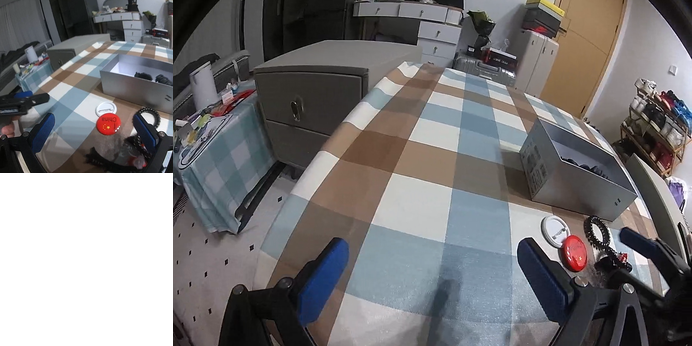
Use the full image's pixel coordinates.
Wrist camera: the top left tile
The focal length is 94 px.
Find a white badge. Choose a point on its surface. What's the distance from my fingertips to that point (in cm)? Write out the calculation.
Where the fingertips would meet: at (95, 112), depth ~ 12.9 cm
White badge: at (106, 109), depth ~ 18.0 cm
Forward = object depth - fingertip depth = 18.0 - 12.9 = 5.1 cm
Right of the fingertips ~ 2.2 cm
Down from the fingertips ~ 0.8 cm
Straight-line distance = sqrt(forward**2 + right**2 + down**2) = sqrt(5.1**2 + 2.2**2 + 0.8**2) = 5.6 cm
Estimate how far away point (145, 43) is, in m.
1.16
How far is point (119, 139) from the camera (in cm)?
13.2
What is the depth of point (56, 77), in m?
0.34
